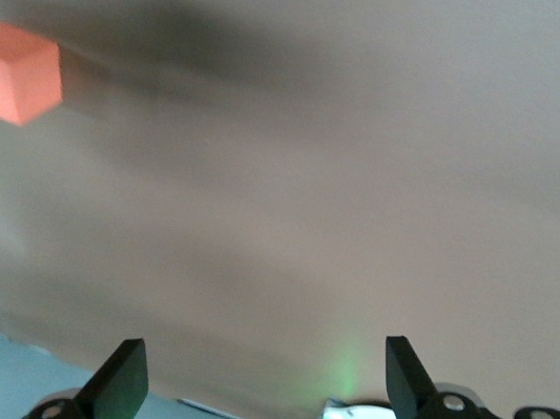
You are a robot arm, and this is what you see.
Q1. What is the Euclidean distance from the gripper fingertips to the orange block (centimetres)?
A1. 33.8

